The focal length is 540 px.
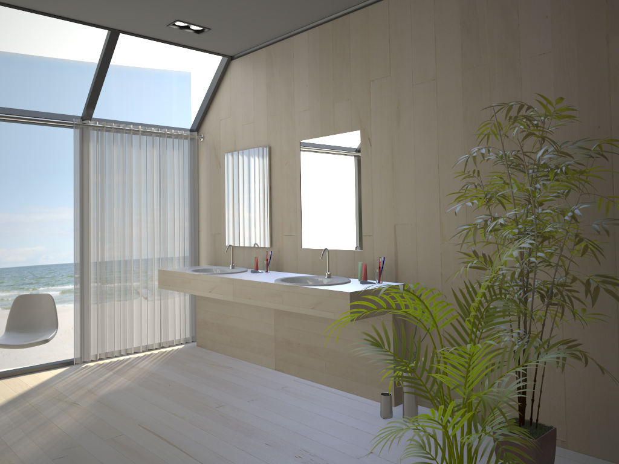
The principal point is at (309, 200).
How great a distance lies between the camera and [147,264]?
4.94m

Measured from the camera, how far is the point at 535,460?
224 centimetres

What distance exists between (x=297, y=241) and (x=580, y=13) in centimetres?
254

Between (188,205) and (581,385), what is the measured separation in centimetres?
373

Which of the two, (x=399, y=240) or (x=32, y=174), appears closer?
(x=399, y=240)

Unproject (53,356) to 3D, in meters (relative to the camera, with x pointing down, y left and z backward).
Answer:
(3.99, 6.53, -13.65)

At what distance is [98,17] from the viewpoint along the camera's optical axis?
13.2 ft

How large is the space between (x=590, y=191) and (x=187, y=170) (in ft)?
12.1

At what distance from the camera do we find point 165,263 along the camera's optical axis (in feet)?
16.7

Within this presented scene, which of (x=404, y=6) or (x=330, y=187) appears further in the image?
(x=330, y=187)

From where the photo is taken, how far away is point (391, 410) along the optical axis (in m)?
3.24

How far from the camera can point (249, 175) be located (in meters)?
4.77

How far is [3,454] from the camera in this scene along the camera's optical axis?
2818mm

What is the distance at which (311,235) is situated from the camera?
422cm

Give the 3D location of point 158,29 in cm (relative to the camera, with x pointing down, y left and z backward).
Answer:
(-137, 121, -429)

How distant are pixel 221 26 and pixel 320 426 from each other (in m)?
3.02

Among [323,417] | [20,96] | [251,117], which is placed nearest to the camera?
[323,417]

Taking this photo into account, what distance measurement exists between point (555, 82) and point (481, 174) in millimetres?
634

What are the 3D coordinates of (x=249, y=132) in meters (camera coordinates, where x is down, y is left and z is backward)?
(-0.61, 0.54, -4.82)

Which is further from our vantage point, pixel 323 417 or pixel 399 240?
pixel 399 240

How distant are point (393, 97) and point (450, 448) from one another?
2.35 meters

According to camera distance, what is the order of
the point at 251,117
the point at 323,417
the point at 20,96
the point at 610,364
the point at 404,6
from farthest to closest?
the point at 20,96
the point at 251,117
the point at 404,6
the point at 323,417
the point at 610,364

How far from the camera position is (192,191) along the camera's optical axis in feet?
17.5
